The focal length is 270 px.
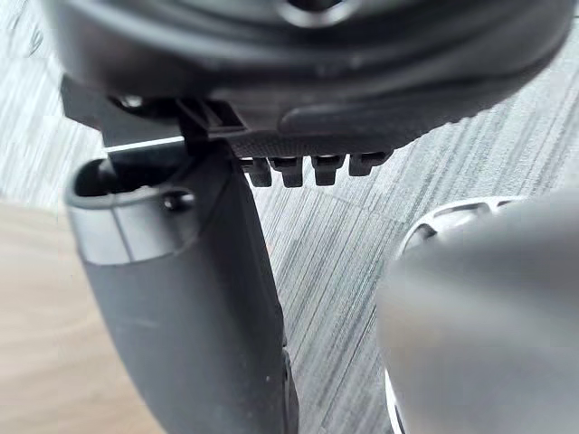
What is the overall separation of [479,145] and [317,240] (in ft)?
1.332

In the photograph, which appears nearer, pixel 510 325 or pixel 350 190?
pixel 510 325

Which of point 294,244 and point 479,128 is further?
point 294,244

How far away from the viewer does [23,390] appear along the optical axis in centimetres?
32.0

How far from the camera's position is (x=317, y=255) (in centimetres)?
69.8

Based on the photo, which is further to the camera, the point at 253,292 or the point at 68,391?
the point at 68,391

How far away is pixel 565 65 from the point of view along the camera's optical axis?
504mm

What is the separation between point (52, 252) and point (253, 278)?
1.267 feet

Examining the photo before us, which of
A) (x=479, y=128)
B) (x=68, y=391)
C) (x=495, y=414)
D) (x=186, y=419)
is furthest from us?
(x=479, y=128)

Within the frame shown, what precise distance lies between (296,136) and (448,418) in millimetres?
132

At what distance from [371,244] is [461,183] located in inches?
8.83

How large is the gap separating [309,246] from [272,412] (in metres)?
0.642

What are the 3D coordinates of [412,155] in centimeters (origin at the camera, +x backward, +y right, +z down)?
(-62.0, 26.7, -15.0)

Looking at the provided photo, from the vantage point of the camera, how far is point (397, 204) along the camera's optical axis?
619mm

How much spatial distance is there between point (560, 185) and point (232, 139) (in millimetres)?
646

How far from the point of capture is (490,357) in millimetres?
116

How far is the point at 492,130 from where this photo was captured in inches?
21.67

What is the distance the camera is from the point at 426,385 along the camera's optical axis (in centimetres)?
13.2

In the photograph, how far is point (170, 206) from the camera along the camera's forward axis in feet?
0.150

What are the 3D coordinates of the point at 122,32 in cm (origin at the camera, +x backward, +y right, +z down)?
(-4.1, -2.6, -2.8)

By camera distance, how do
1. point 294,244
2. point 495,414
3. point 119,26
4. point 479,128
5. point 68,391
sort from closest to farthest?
point 119,26, point 495,414, point 68,391, point 479,128, point 294,244

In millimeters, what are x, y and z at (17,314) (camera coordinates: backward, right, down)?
(-306, -318, 106)

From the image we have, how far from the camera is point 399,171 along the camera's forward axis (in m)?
0.630
